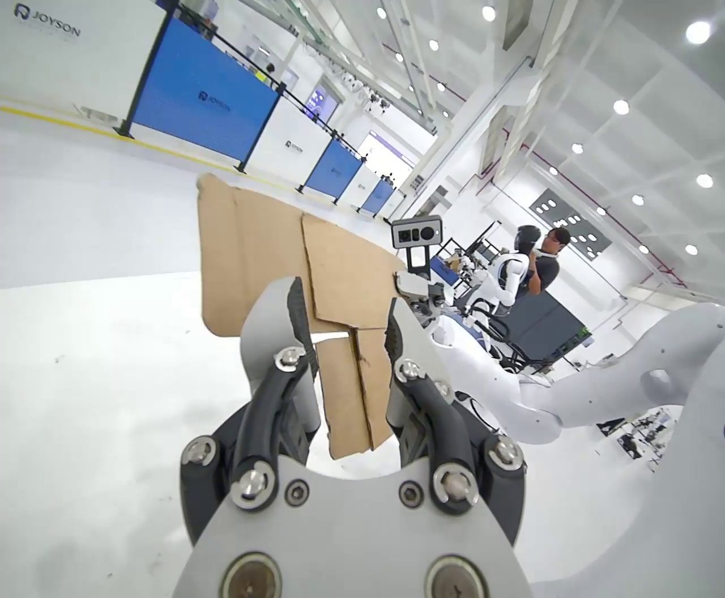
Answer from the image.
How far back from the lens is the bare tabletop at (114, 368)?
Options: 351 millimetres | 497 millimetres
351 millimetres
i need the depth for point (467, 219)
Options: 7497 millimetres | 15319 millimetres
7497 millimetres
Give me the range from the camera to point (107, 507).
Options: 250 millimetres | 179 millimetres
250 millimetres
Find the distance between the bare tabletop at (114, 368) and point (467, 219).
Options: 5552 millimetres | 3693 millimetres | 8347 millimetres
8347 millimetres
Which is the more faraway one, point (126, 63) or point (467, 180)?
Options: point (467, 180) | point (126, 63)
point (467, 180)
